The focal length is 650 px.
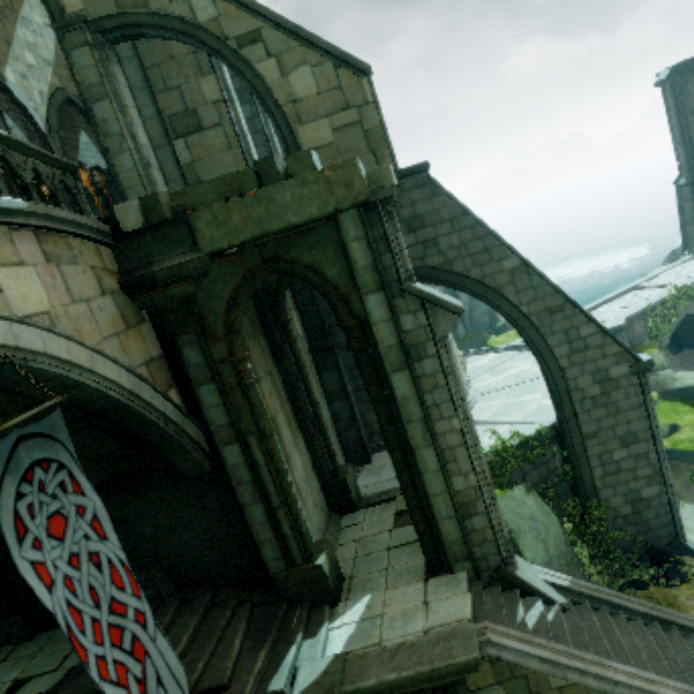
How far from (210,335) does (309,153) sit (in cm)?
363

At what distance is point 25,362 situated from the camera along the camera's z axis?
8.63 meters

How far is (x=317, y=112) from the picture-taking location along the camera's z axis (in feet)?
48.2

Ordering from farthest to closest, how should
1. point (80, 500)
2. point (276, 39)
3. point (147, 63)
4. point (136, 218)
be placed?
point (147, 63) → point (276, 39) → point (136, 218) → point (80, 500)

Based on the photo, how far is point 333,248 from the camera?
37.0 feet

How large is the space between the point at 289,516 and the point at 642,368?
8.91 metres

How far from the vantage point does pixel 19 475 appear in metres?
7.69

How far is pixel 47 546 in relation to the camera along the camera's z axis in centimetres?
788

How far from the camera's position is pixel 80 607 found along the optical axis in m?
7.98

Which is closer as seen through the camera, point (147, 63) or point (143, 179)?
point (143, 179)

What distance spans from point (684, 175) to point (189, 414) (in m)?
31.7

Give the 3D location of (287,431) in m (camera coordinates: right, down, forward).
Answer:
(-1.31, 1.95, 15.14)

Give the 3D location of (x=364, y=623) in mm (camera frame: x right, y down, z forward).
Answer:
(352, 5014, 11641)

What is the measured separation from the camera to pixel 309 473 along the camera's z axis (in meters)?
15.8

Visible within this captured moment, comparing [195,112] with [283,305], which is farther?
[195,112]

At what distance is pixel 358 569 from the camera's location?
13654 millimetres

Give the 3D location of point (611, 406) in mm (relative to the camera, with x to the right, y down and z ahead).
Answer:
(6496, 1467, 15213)

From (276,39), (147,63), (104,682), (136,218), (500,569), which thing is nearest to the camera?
(104,682)

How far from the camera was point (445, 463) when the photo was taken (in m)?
11.8

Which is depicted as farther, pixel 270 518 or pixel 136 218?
pixel 270 518

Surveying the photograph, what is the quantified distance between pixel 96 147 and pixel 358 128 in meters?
12.1

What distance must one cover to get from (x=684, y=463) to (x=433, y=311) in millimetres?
13264

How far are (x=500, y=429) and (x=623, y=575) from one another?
17.3 ft
